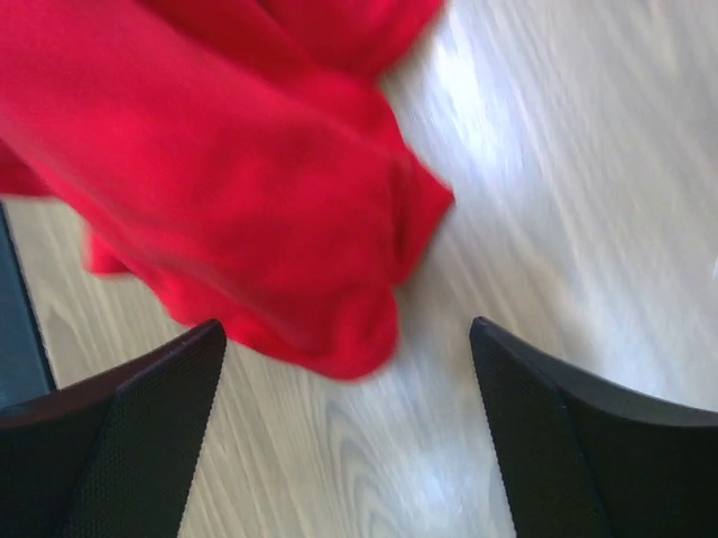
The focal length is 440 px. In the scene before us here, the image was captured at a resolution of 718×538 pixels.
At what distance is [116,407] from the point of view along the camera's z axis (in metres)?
0.085

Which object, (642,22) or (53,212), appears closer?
(642,22)

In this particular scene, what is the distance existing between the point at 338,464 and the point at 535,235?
155 mm

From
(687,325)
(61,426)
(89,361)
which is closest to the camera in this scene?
(61,426)

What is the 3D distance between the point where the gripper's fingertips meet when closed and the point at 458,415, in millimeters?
99

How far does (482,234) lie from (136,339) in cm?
21.7

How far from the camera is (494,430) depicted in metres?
0.126

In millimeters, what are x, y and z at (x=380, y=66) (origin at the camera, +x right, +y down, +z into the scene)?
(10, -104, 223)

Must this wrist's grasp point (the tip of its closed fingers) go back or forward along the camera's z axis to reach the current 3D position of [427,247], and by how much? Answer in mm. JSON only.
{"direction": "forward", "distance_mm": 70}

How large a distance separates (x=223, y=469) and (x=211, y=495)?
0.019m

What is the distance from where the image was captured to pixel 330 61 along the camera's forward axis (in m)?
0.209

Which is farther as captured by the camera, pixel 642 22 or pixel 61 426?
pixel 642 22

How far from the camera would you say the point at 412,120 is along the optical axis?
8.75 inches

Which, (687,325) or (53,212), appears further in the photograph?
(53,212)

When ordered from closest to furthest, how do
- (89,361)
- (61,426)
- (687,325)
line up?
1. (61,426)
2. (687,325)
3. (89,361)

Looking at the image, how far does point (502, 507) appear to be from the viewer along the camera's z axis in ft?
0.685

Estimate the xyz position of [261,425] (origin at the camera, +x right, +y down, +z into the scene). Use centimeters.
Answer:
(-5.6, 8.7, 24.7)

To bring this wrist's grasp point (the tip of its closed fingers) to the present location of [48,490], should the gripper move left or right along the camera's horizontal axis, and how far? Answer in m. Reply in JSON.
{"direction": "left", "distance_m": 0.043}

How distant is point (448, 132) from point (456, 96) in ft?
0.059

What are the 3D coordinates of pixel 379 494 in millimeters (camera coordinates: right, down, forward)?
(9, 116, 227)

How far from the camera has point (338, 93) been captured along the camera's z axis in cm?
20.4

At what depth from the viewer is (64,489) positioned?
7.1cm

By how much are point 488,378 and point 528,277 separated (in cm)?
9.0

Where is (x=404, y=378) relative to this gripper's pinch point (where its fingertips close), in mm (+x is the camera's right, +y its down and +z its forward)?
(28, 35, 74)

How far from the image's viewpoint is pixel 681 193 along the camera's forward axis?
18.8 cm

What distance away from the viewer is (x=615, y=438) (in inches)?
2.53

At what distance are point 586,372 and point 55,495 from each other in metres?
0.102
